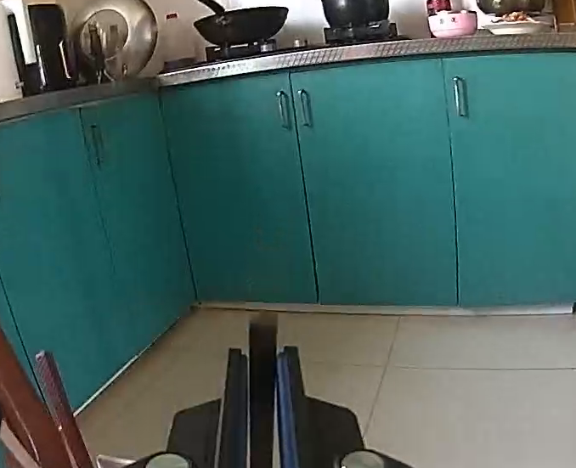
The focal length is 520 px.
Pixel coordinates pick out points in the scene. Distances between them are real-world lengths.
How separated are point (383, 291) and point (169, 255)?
657 mm

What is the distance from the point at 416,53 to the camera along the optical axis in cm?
126.4

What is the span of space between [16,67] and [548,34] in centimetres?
131.4

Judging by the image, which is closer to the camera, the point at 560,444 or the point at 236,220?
the point at 560,444

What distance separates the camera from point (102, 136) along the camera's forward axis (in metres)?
1.278

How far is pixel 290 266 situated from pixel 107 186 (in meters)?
0.602

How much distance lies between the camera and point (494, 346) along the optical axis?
131.3 cm

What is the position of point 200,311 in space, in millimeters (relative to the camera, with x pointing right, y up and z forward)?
(-290, -259, 1723)

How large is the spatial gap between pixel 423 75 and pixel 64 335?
3.605 ft

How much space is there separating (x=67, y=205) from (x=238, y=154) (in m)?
0.549

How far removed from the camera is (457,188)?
53.53 inches

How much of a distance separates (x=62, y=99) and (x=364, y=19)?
3.033 ft

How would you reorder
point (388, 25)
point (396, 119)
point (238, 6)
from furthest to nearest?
point (238, 6) > point (388, 25) > point (396, 119)

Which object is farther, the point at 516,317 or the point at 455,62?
the point at 516,317

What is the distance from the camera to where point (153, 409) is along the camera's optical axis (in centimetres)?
121.4

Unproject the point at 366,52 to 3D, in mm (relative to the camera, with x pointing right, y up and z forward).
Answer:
(208, 473, 1299)

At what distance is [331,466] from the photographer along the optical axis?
0.252 ft

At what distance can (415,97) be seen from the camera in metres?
1.307

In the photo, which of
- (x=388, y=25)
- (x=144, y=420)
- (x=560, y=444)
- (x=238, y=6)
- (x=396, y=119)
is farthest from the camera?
(x=238, y=6)

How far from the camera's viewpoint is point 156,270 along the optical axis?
4.946 ft

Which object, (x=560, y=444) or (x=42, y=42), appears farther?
(x=42, y=42)

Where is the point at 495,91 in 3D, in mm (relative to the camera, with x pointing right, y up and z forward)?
(536, 364, 1237)

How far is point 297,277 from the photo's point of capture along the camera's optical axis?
1.604m
